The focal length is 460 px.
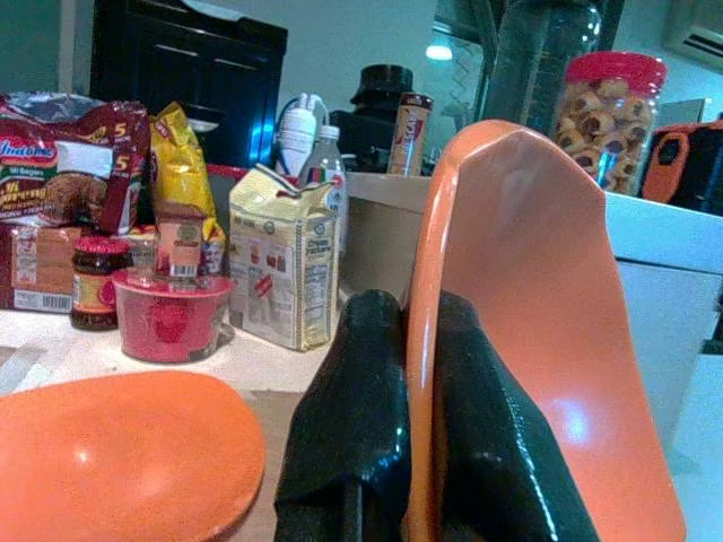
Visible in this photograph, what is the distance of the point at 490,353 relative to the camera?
0.069 meters

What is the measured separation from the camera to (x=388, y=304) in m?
0.085

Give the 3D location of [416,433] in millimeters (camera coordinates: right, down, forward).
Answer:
(7, 23, 64)

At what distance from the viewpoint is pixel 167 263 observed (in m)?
0.496

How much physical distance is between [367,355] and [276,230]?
0.475 m

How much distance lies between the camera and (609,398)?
198mm

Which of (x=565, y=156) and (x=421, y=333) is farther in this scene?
(x=565, y=156)

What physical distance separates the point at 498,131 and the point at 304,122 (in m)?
0.711

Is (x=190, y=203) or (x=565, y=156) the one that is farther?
(x=190, y=203)

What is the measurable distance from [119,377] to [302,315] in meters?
0.221

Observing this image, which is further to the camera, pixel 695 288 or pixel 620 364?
pixel 695 288

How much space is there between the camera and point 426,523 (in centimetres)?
6.2

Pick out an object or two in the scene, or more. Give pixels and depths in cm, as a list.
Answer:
- red noodle packet [71, 140]: 52.1 cm
- yellow packet [182, 158]: 57.1 cm

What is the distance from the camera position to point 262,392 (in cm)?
46.9

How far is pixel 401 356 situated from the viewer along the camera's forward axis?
0.230ft

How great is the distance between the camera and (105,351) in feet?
1.595

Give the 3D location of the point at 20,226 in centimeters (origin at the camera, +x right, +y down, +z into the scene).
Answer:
(-39.8, -5.1, 51.9)

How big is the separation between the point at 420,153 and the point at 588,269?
0.572 metres
